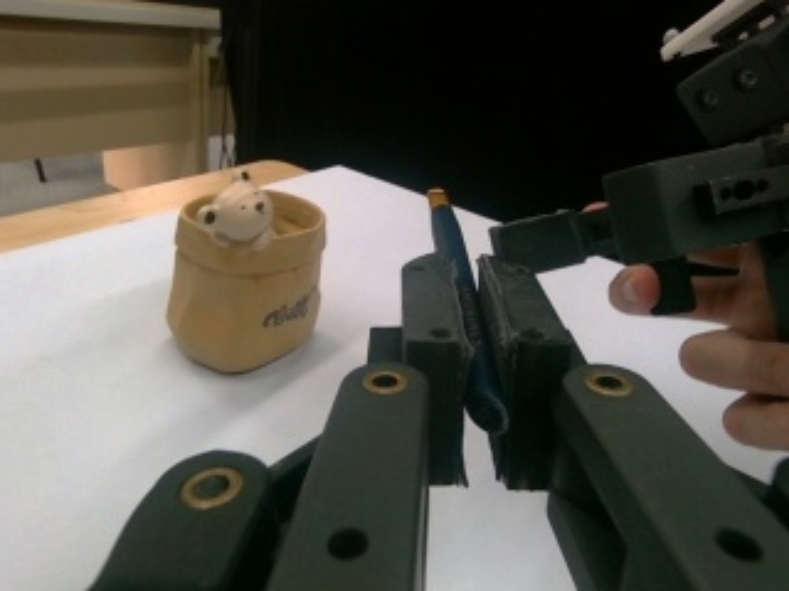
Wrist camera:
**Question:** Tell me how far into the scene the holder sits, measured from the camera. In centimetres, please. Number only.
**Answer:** 26.2

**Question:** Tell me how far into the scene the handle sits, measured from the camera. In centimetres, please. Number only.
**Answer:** 13.1

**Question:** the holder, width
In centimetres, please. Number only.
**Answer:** 7.3

